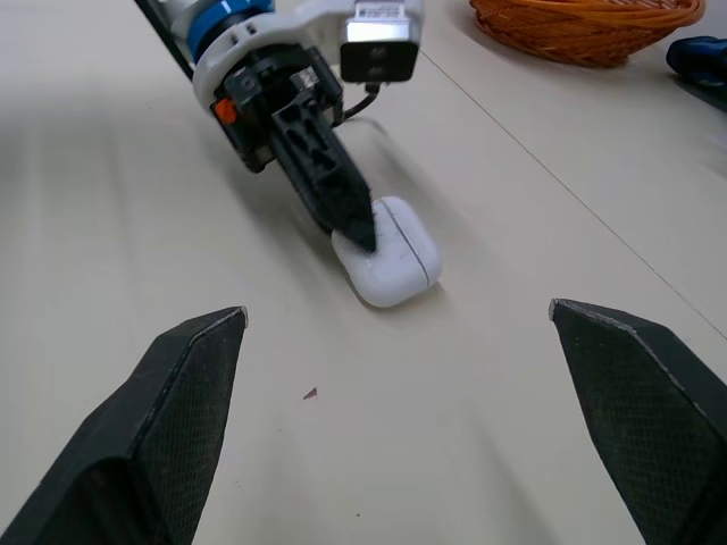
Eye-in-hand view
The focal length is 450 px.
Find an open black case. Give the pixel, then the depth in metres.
I can't tell, because I don't see any open black case.
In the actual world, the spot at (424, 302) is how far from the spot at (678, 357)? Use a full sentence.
From the spot at (424, 302) to the spot at (678, 357) it is 0.155 m.
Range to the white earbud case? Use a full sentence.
In this image, the depth of the white earbud case is roughly 0.216 m.
